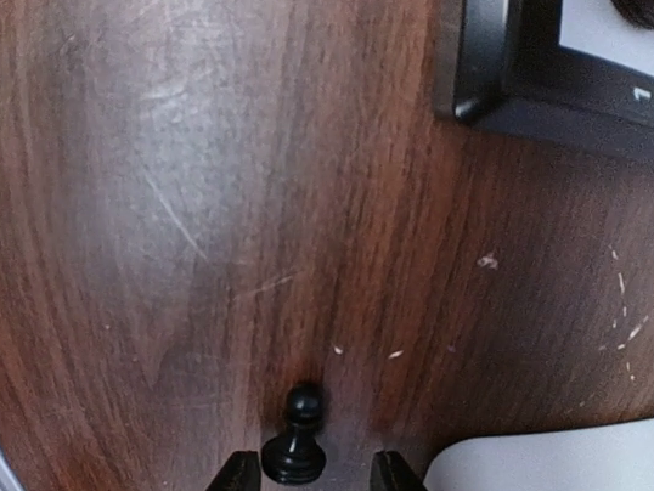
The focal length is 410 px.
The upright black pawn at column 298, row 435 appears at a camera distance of 92 millimetres.
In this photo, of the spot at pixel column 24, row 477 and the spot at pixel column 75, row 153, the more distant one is the spot at pixel column 24, row 477.
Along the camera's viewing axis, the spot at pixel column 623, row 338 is 84 millimetres out.
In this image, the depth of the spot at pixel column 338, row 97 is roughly 67 millimetres.
